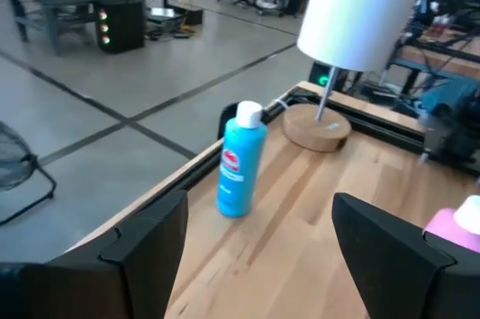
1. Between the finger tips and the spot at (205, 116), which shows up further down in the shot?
The finger tips are further down in the shot.
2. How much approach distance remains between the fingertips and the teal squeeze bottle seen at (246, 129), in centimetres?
Estimated 23.0 centimetres.
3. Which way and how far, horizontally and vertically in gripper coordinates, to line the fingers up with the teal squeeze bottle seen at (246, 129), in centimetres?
Move 0.2 centimetres left and 2.7 centimetres down.
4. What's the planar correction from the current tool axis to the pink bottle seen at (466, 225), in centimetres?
It's 18.4 centimetres right and 8.1 centimetres down.
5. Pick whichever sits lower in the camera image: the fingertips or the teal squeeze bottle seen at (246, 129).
In the camera image, the fingertips appear lower than the teal squeeze bottle seen at (246, 129).
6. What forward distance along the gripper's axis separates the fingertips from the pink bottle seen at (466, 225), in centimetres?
The pink bottle seen at (466, 225): 11.7 centimetres.
